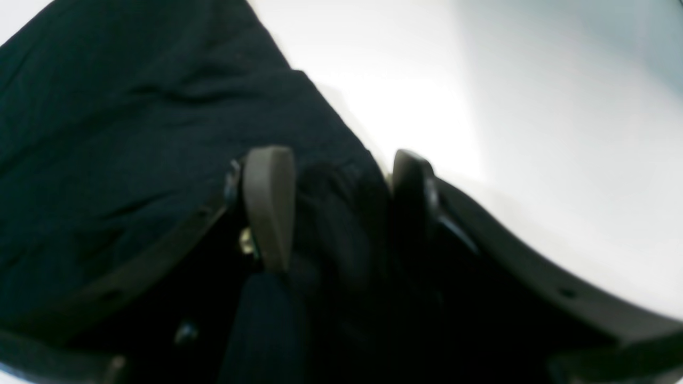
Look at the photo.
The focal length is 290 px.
- Camera distance of the surface at x=557, y=83? Round it. Use a full sentence.
- Along the camera's viewing axis, the surface at x=557, y=83 is 12 cm out.
- Measure how far the surface at x=465, y=19 and the surface at x=557, y=83 are from each other. Round it. Use a full sentence.
- The segment joining the surface at x=465, y=19 and the surface at x=557, y=83 has a length of 5 cm.
- which of the surface at x=465, y=19 and the surface at x=160, y=270 does the camera see from farther away
Use a full sentence.
- Between the surface at x=465, y=19 and the surface at x=160, y=270, the greater distance from the camera belongs to the surface at x=465, y=19.
